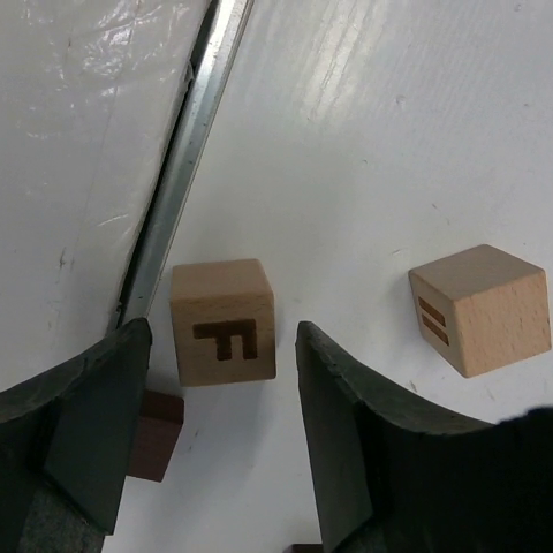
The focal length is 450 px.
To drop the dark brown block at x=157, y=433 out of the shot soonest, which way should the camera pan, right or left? right
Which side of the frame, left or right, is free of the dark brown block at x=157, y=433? right
